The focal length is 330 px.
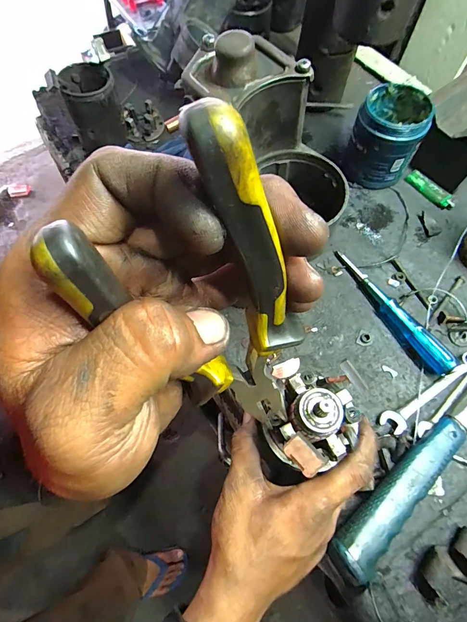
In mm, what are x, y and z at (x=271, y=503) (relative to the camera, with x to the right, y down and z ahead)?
(28, 138, 241)

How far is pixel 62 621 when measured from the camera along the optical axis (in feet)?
1.752

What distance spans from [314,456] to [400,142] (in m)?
0.413

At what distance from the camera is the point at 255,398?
0.184 metres

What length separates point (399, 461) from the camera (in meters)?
0.335

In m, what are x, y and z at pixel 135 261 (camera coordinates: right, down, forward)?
(-0.034, -0.017, 0.116)

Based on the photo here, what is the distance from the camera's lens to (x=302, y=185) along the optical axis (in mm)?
304

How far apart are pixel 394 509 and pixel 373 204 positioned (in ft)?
1.287

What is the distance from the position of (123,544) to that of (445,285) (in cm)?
112.8

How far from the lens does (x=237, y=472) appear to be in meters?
0.258

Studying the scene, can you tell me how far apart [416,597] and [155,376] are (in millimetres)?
374

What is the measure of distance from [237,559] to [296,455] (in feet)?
0.284

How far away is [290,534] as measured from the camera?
23.0 centimetres

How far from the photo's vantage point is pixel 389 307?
40.8cm

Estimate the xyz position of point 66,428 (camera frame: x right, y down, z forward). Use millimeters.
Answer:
(-44, 31, 88)

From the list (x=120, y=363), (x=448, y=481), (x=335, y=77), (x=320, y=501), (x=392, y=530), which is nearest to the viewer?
(x=120, y=363)

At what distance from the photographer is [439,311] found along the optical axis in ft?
1.389

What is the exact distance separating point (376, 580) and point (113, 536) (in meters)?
0.987

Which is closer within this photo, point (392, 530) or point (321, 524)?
point (321, 524)

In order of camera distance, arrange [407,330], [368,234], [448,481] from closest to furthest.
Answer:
1. [448,481]
2. [407,330]
3. [368,234]

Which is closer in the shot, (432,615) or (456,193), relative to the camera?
(432,615)

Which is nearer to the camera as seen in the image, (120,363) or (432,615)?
(120,363)

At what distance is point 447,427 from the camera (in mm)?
342
